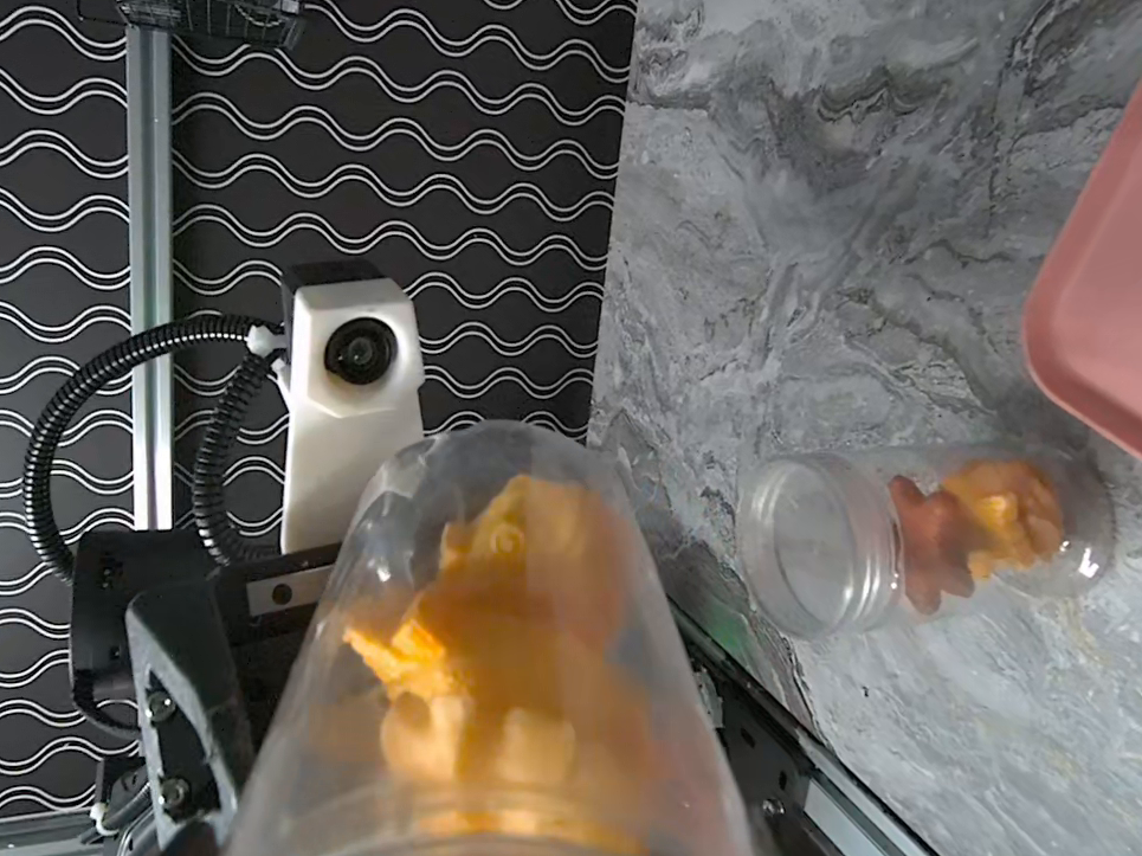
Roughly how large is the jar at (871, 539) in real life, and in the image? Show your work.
Actual size ≈ 14.5 cm
Opposite edges: (739, 551), (1111, 520)
Size in the image = √((1111 - 739)² + (551 - 520)²) = 373 px
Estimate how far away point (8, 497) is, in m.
0.653
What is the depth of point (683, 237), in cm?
60.0
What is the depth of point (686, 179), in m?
0.596
